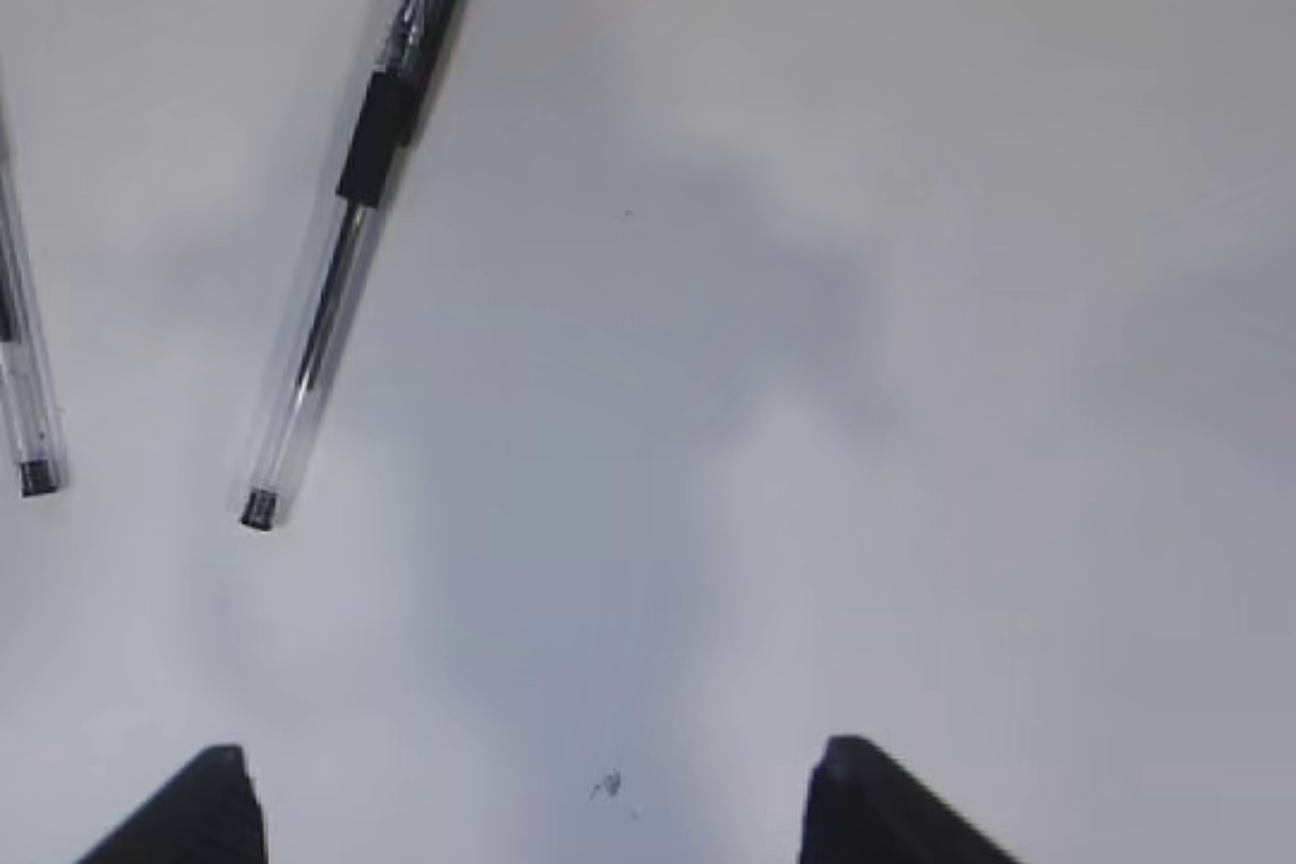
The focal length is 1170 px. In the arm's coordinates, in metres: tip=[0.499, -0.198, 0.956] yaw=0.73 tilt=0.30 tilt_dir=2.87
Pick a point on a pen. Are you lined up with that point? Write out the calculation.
Pen: pixel (389, 125)
Where the gripper would land: (624, 518)
Error right in the image ≈ -0.057 m
Error up in the image ≈ 0.091 m
Image right, in the arm's axes = (cos(yaw), sin(yaw)) = (cos(0.73), sin(0.73)) = (0.745, 0.667)
Image up, in the arm's axes = (-sin(yaw), cos(yaw)) = (-0.667, 0.745)
Move = error right × image right + error up × image up = -0.057 × (0.745, 0.667) + 0.091 × (-0.667, 0.745) = (-0.103, 0.030) m
Target = tip + move = (0.499, -0.198) + (-0.103, 0.030) = (0.396, -0.168) m
Distance to move = √((-0.103)² + 0.030²) = 0.107 m
Lined up (within 0.02 m)? 0.107 ≥ 0.02, so no
